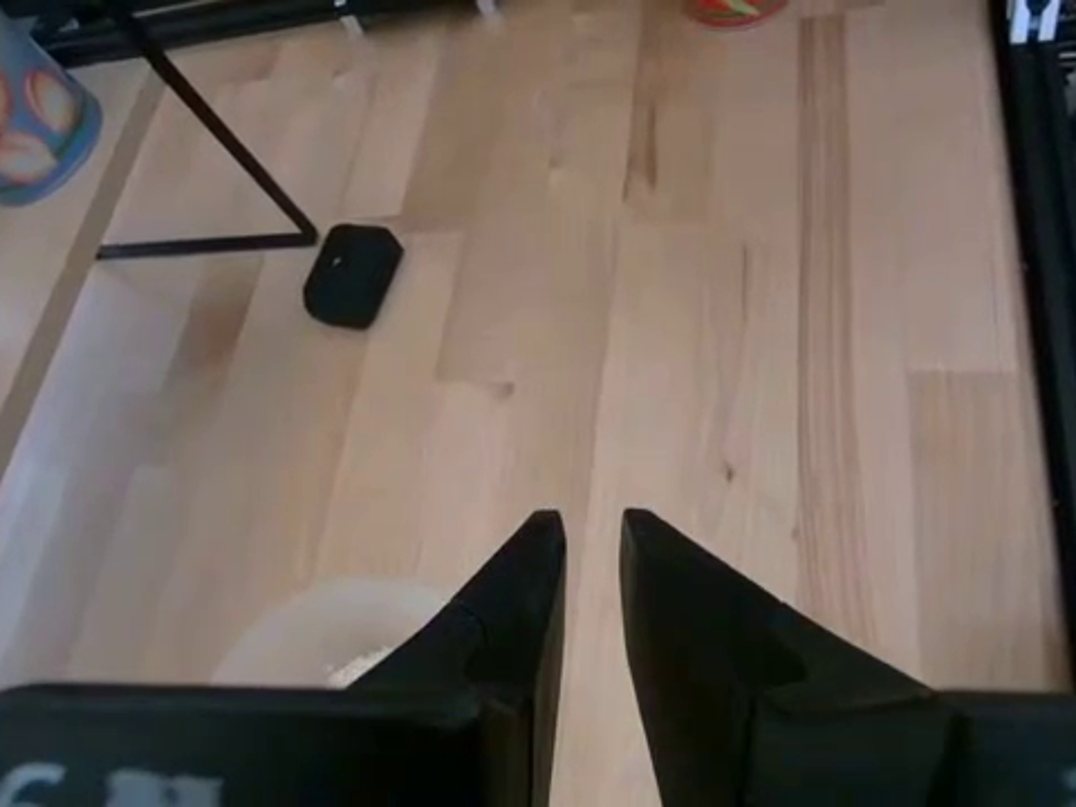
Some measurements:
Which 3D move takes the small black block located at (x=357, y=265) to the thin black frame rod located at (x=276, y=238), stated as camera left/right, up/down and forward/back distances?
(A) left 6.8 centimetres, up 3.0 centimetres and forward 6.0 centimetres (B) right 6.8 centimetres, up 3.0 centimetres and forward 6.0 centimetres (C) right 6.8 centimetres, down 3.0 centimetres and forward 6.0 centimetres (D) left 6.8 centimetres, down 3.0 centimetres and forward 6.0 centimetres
(A)
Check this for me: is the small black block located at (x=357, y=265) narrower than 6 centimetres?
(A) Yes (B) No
(A)
